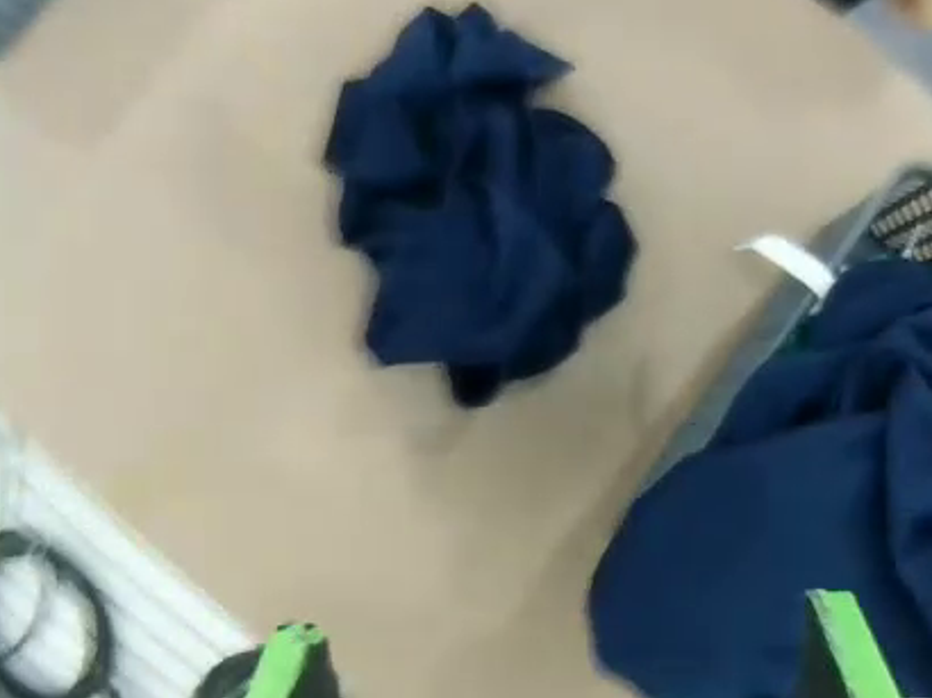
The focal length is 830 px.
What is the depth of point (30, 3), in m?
0.463
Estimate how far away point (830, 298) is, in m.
0.390
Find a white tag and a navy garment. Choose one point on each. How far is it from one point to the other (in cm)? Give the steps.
White tag: pixel (792, 255), depth ≈ 42.8 cm
Navy garment: pixel (498, 244), depth ≈ 44.5 cm
Difference in the image plane ≈ 15.9 cm
Depth difference = 44.5 - 42.8 = 1.7 cm
Total distance = √(difference in the image plane² + depth difference²) = √(15.9² + 1.7²) = 16.0 cm
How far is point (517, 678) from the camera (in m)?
0.547
